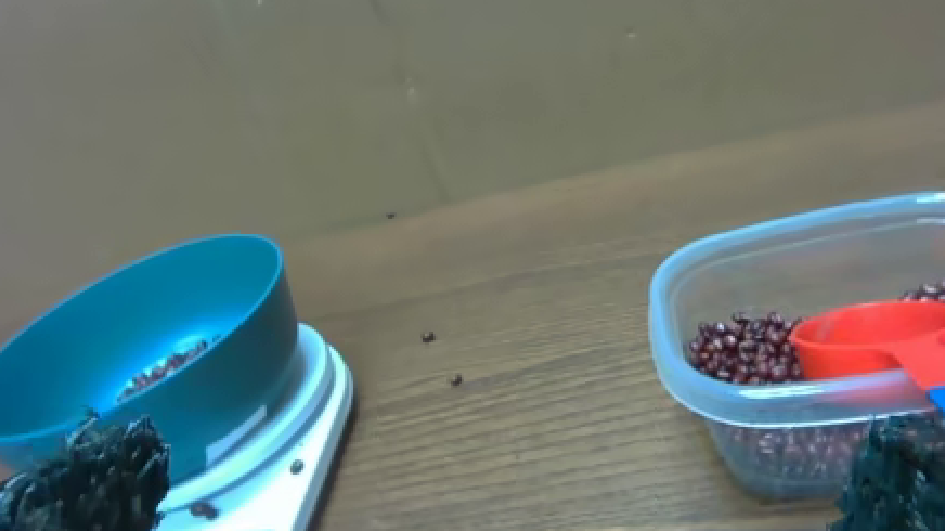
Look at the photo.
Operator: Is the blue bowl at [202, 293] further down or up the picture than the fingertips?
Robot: up
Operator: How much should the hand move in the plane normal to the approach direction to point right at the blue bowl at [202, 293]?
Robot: left by 7.9 in, down by 6.6 in
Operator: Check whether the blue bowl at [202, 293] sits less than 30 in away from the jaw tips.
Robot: yes
